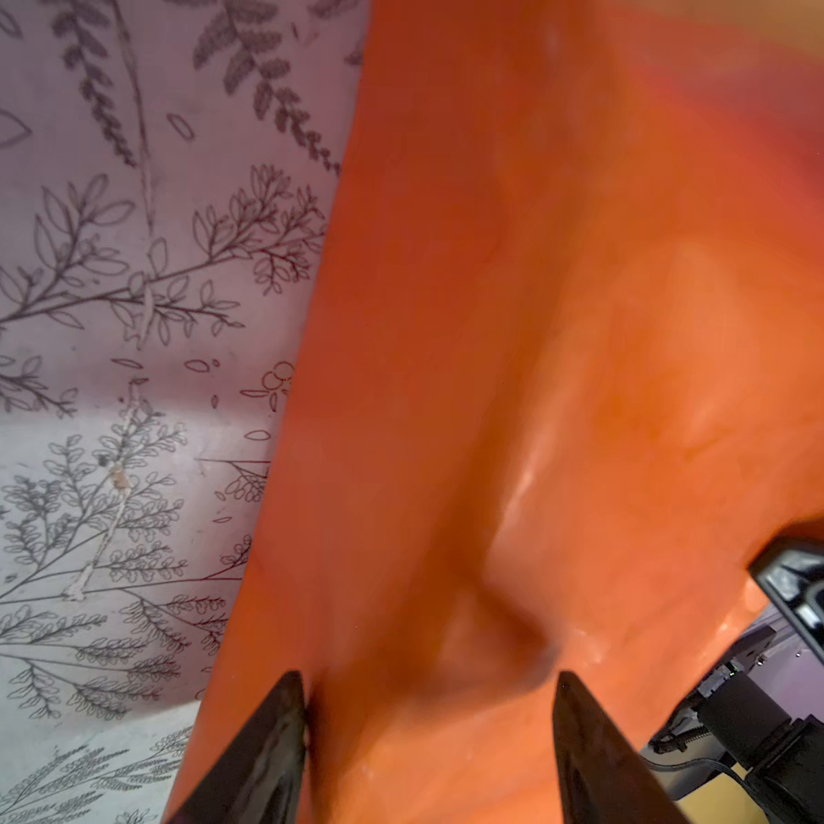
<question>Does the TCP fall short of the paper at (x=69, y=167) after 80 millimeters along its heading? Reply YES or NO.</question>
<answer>NO</answer>
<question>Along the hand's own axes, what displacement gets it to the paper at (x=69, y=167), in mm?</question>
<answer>It's 66 millimeters left, 91 millimeters up and 36 millimeters forward in the gripper's frame.</answer>
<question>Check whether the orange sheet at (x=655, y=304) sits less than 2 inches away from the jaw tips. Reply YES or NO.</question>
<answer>NO</answer>
